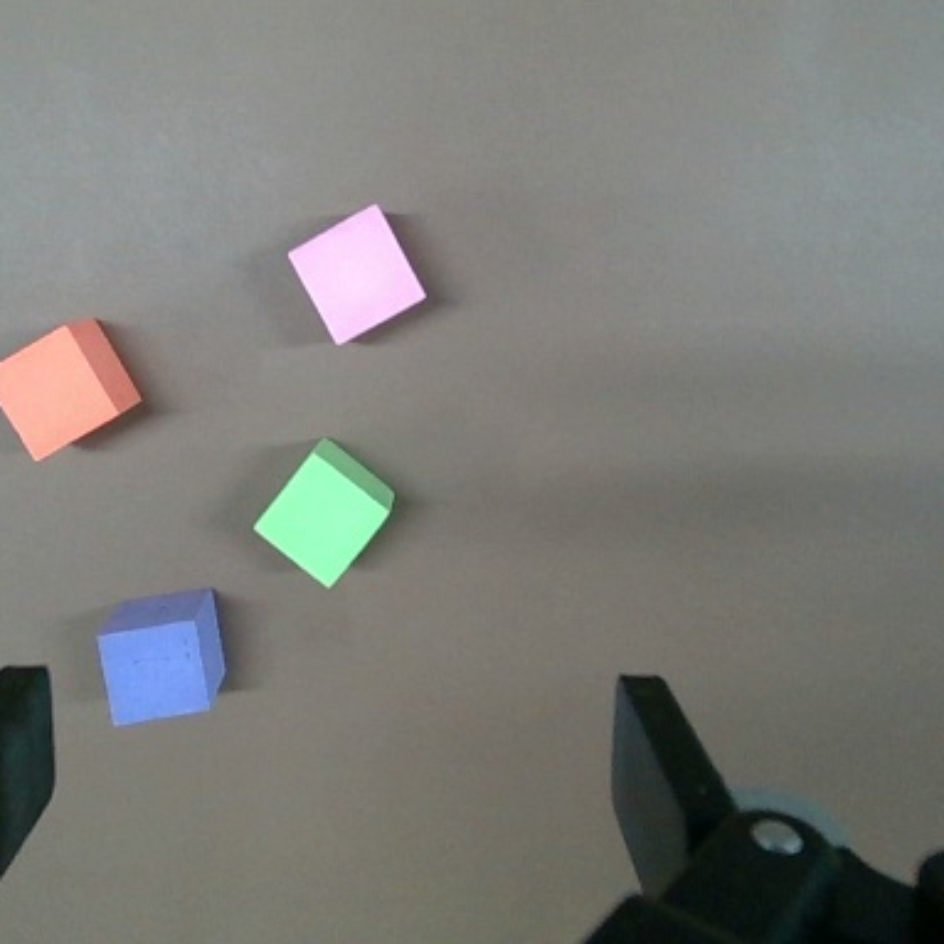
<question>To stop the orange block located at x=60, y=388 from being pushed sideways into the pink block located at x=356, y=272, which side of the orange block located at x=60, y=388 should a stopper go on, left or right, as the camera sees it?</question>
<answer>right</answer>
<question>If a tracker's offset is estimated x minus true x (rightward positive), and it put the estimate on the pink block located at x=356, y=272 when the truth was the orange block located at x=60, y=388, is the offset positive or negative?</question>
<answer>positive</answer>
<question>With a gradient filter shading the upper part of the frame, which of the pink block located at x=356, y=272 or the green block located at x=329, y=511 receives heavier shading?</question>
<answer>the pink block</answer>
